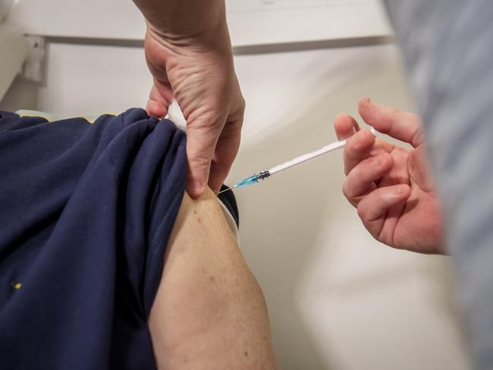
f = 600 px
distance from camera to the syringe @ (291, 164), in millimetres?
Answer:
The syringe @ (291, 164) is at a depth of 452 mm.
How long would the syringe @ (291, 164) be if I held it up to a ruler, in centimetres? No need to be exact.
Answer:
The real-world length of the syringe @ (291, 164) comes to approximately 12 cm.
